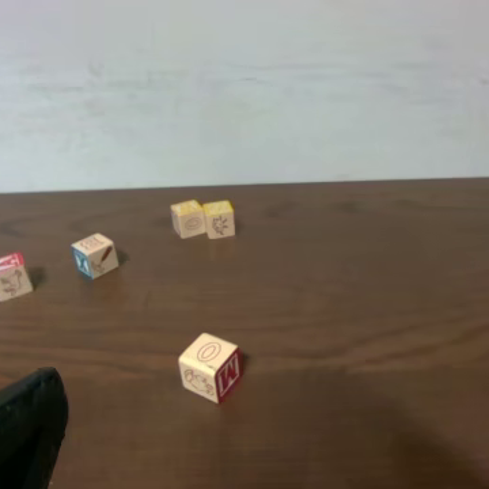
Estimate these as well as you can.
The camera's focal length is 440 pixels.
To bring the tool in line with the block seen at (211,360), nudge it left.
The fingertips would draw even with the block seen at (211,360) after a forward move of 16 cm.
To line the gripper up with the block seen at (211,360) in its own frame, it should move 4 cm to the left and 12 cm down.
